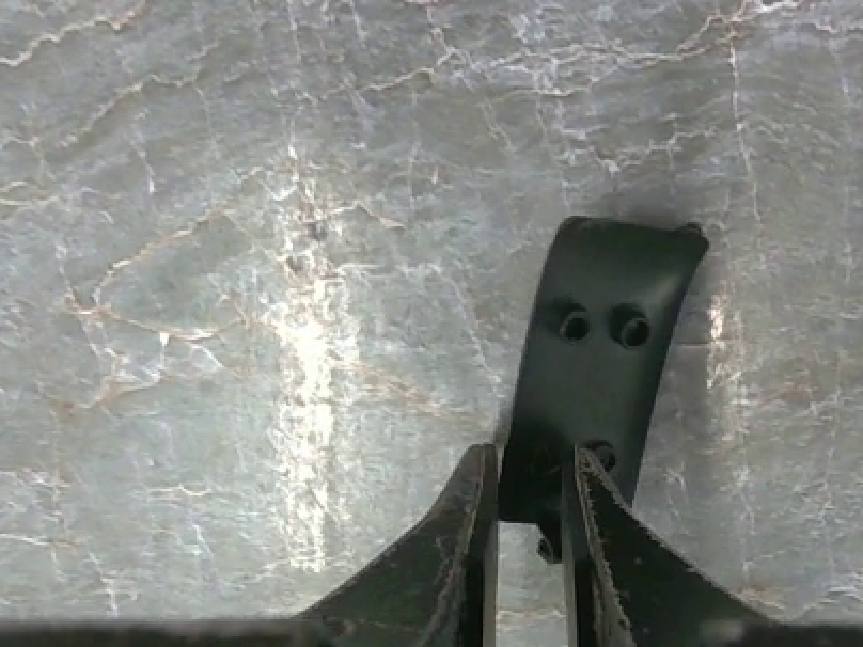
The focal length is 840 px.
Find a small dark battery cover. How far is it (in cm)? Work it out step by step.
Pixel: (614, 282)
Edges: (543, 533), (635, 224)
Apparent size = √((635 - 543)² + (533 - 224)²) = 322 px
True size ≈ 5.8 cm
Distance = focal length · true size / apparent size = 840 · 5.8 / 322 = 15.1 cm
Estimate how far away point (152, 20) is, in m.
0.146
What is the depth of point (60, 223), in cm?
15.5
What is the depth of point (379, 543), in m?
0.164
